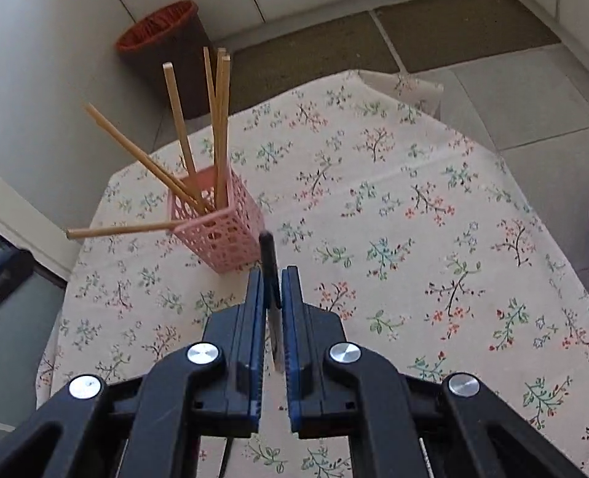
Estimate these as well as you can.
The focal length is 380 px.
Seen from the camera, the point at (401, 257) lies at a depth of 0.37 metres.
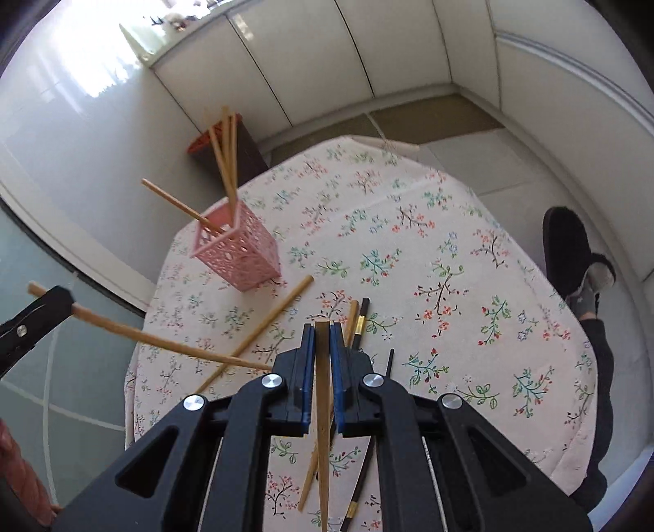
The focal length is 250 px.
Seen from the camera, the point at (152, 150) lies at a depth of 0.66 metres.
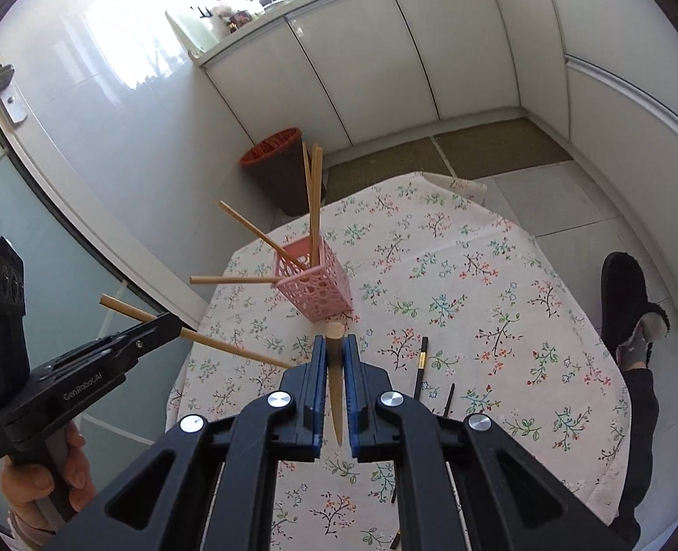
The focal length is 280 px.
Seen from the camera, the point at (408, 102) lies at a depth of 0.95 metres.
